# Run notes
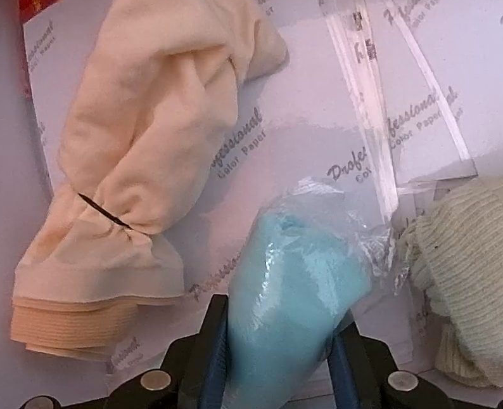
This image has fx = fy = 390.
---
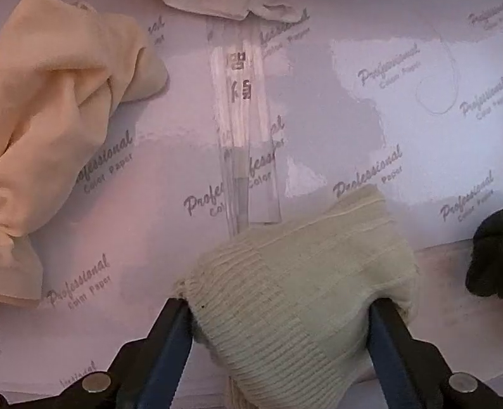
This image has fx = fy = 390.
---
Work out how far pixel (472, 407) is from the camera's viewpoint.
5.8 centimeters.
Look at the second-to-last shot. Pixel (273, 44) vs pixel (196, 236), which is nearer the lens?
Pixel (273, 44).
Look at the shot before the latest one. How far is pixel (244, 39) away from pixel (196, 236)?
8.0 centimeters.
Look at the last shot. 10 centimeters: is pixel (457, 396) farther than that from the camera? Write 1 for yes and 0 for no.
0
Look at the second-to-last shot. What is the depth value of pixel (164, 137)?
11.8 centimeters.
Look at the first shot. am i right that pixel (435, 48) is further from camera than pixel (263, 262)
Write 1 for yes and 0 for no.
1
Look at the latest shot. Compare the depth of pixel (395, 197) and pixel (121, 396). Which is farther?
Pixel (395, 197).
